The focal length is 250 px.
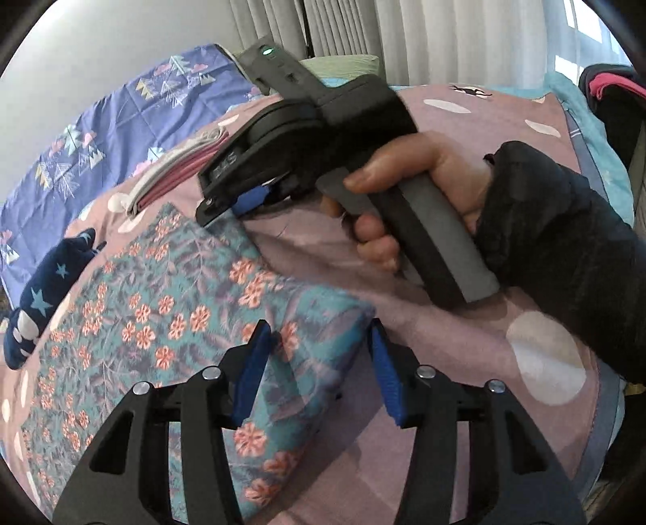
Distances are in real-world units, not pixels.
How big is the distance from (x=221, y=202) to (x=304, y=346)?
4.28 inches

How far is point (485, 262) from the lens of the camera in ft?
0.365

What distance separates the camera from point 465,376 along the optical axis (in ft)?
0.340

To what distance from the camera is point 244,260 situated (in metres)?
0.165

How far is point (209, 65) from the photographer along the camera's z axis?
794 millimetres

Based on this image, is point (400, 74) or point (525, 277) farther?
point (400, 74)

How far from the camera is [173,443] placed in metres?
0.098

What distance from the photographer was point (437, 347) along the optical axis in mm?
117

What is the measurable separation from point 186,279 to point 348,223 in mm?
124

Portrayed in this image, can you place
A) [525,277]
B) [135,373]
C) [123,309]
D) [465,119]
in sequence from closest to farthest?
[525,277]
[135,373]
[123,309]
[465,119]

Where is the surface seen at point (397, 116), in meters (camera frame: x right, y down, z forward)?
(0.037, -0.069, 0.099)

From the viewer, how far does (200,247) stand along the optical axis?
18.1 cm

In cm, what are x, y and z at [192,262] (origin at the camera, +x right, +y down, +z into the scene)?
(-9.9, 0.0, 17.4)

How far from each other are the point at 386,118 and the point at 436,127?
7.67 inches

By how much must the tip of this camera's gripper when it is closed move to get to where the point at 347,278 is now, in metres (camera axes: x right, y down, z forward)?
(0.017, -0.025, 0.025)

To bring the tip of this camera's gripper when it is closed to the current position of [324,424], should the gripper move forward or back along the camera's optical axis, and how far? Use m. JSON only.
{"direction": "back", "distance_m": 0.024}

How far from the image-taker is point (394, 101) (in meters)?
0.090

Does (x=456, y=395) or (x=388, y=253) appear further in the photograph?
(x=388, y=253)

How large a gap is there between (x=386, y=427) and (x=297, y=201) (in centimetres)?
18.7

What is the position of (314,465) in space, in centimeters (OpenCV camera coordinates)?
(-0.3, 10.2, 9.3)

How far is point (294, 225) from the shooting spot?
19.6 cm

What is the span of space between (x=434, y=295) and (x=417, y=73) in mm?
1019

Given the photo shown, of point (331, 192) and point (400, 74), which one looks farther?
point (400, 74)

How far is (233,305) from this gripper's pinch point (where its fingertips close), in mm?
57

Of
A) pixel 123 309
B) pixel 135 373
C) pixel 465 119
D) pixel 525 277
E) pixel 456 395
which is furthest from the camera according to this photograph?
pixel 465 119

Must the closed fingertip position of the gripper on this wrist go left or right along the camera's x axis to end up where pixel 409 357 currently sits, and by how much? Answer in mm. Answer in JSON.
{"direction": "right", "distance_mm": 35}
